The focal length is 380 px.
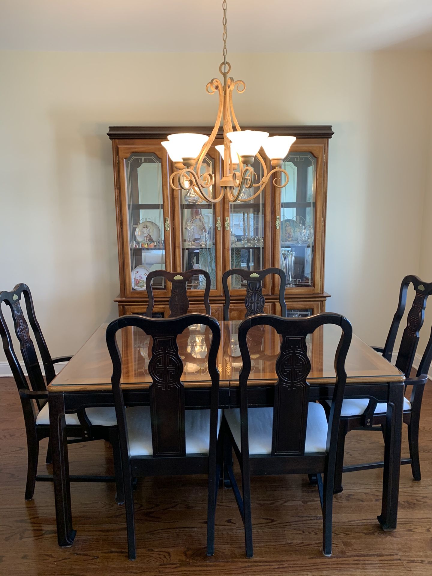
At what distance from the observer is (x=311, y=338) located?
7.06 ft

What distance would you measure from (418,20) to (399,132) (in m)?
0.84

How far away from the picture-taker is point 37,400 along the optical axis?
190 cm

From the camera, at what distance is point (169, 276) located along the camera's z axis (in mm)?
2602

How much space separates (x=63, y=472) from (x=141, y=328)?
76cm

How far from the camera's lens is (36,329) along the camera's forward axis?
2088 mm

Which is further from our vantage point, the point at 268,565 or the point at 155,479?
the point at 155,479

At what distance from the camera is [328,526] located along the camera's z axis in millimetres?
1557

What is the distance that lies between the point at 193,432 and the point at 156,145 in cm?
217

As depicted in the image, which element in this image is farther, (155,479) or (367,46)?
(367,46)

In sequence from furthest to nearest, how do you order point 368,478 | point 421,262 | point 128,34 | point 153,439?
point 421,262
point 128,34
point 368,478
point 153,439

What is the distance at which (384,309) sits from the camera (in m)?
3.52

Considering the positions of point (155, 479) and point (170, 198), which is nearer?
point (155, 479)

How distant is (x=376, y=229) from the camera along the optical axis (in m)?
3.41

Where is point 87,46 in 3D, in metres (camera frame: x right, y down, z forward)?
(-1.01, -1.90, 2.99)

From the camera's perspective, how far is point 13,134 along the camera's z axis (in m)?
3.15

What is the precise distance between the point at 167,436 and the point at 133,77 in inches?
113

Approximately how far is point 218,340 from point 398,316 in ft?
4.33

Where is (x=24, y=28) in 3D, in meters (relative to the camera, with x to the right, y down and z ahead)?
(-1.36, -1.85, 2.70)

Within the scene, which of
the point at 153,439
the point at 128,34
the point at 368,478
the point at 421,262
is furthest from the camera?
the point at 421,262

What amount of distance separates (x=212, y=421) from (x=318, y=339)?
3.00 feet

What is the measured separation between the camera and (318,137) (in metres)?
2.95

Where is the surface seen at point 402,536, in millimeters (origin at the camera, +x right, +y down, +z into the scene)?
(809, 1076, 1647)
